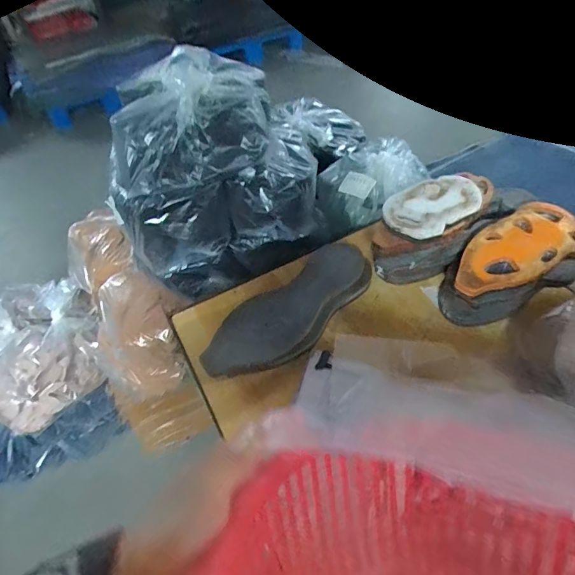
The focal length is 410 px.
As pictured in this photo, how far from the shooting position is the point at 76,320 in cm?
114.7

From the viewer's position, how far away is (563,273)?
638mm

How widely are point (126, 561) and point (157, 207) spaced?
0.55 metres

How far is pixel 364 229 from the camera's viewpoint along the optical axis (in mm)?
811

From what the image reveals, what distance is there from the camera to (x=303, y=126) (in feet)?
3.37

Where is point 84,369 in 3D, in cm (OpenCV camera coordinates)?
(-53.2, 21.6, 108.4)

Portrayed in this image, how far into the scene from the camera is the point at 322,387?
596 millimetres

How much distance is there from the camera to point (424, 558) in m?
0.33

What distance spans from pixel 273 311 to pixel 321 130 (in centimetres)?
59.1

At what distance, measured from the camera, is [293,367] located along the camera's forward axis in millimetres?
641

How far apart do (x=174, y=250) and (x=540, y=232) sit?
1.952 feet

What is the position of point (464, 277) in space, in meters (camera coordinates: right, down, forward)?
(0.260, -0.015, 0.609)

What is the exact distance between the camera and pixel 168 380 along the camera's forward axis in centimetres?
89.1

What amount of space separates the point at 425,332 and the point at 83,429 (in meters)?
1.05

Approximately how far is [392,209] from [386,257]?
0.249 feet

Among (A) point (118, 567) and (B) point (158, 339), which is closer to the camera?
(A) point (118, 567)

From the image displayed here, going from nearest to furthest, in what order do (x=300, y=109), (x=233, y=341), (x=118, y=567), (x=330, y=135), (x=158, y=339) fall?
1. (x=118, y=567)
2. (x=233, y=341)
3. (x=158, y=339)
4. (x=330, y=135)
5. (x=300, y=109)

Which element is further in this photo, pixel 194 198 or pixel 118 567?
pixel 194 198

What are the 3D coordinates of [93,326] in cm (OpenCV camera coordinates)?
(-53.3, 10.8, 113.7)

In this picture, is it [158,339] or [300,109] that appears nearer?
[158,339]

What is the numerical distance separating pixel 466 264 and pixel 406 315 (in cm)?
12.8

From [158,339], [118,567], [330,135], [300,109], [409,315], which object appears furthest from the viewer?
[300,109]

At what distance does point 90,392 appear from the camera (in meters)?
1.11
